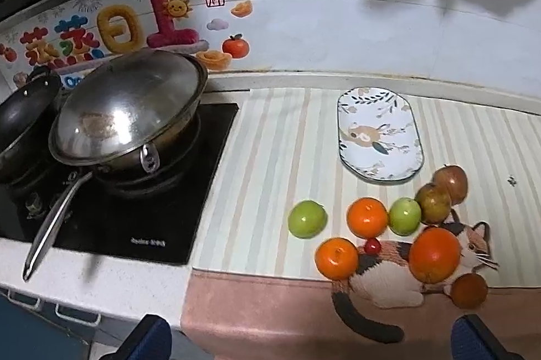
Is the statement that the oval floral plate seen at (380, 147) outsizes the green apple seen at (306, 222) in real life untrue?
no
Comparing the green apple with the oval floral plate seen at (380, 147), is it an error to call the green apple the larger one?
yes
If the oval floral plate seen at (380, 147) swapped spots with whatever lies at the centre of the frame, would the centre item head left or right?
right
